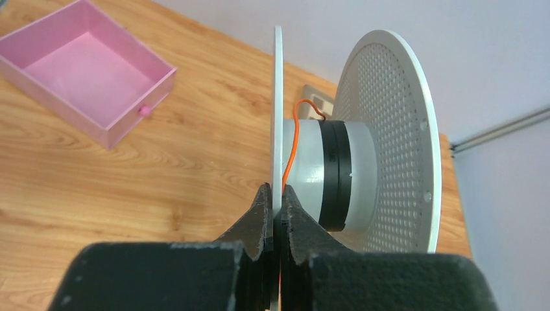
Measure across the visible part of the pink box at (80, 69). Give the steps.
Physical size ≈ 16.3 cm
Edges: (50, 108), (117, 24)
Apparent size = √((117 − 50)² + (108 − 24)²) = 107 px
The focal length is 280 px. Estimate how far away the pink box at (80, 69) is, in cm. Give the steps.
Distance from the camera = focal length × physical size ÷ apparent size = 280 × 16.3 ÷ 107 = 42.7 cm
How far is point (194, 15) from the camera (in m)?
0.587
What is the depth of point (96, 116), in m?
0.428
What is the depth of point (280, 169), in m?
0.111
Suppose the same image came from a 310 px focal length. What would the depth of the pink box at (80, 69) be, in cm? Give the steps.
Distance from the camera = focal length × physical size ÷ apparent size = 310 × 16.3 ÷ 107 = 47.2 cm
